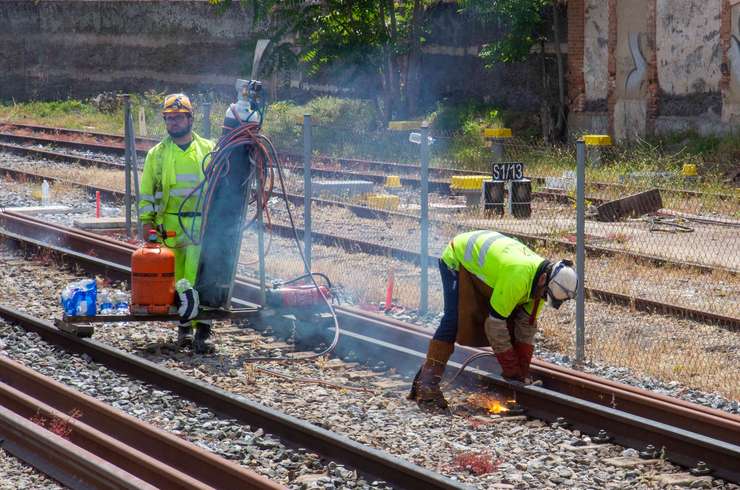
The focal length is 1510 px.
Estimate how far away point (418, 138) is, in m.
16.58
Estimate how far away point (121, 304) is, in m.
13.20
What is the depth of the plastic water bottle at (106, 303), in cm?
1305.5
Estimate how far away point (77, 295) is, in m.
12.73
